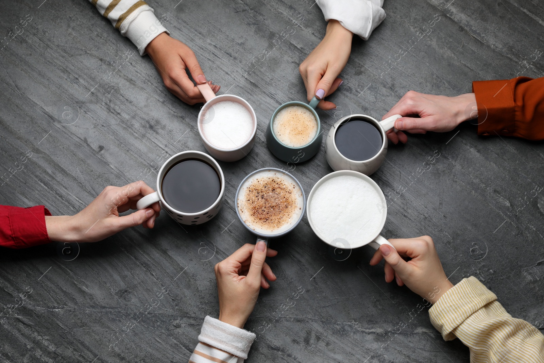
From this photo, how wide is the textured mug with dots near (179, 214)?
Around 3.7 inches, I'd say.
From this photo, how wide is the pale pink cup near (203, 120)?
Around 3.2 inches, I'd say.
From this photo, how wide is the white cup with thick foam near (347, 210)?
Around 4.1 inches, I'd say.
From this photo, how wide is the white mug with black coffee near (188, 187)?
Around 3.9 inches, I'd say.
